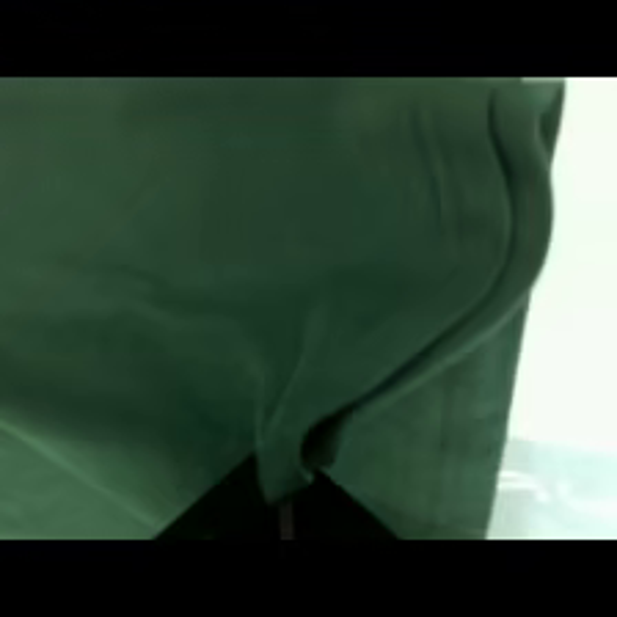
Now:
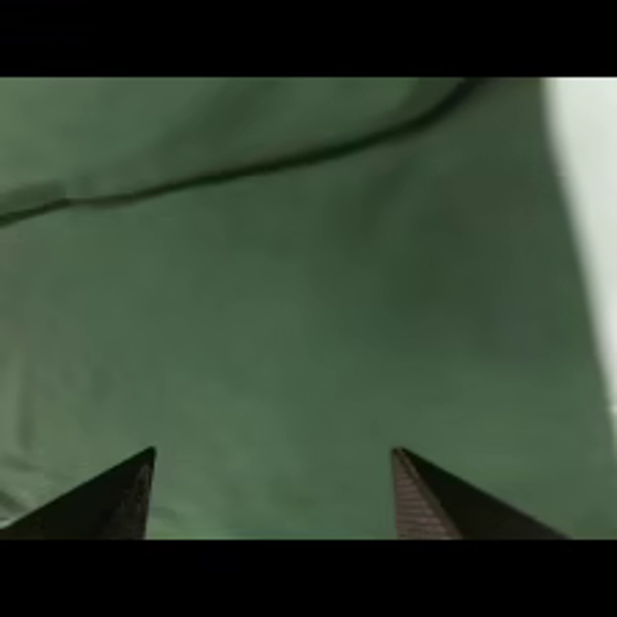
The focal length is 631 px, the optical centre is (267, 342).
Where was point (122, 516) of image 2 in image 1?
on the gripper
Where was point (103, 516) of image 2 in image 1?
on the gripper
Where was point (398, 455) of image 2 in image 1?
on the gripper
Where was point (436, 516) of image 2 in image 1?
on the gripper
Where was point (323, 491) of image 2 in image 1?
out of view
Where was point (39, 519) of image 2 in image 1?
on the gripper
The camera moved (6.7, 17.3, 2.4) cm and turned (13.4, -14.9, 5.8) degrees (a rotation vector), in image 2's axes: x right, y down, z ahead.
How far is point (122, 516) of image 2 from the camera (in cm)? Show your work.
Same point in image 1: it moves with the camera, so can't triangulate
Depth ~ 16.2 cm
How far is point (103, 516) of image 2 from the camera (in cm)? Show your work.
Same point in image 1: it moves with the camera, so can't triangulate
Depth ~ 14.8 cm
